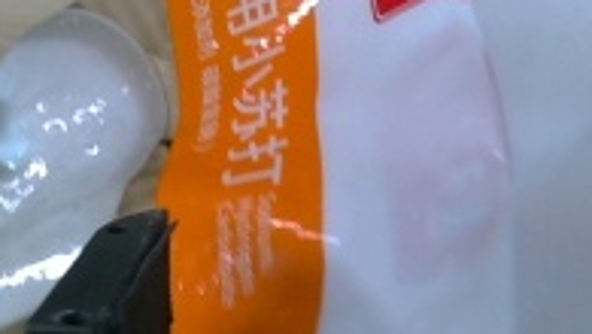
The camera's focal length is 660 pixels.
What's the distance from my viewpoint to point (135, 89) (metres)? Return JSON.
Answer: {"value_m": 0.156}
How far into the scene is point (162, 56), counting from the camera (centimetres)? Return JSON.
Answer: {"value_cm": 15.8}
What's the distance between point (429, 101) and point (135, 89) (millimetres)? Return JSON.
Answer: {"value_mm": 76}
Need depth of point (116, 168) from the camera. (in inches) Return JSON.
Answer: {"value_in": 5.7}
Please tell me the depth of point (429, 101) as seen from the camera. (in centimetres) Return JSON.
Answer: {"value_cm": 10.9}
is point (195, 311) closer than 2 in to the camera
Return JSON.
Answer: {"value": false}
